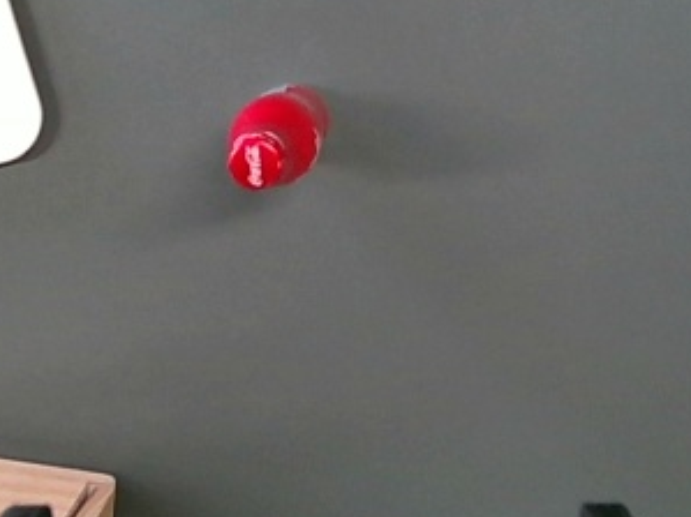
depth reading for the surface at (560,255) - 0.631 m
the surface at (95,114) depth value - 0.606 m
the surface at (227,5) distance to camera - 0.588 m
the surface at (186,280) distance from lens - 0.635 m
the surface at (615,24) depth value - 0.591 m
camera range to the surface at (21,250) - 0.630 m
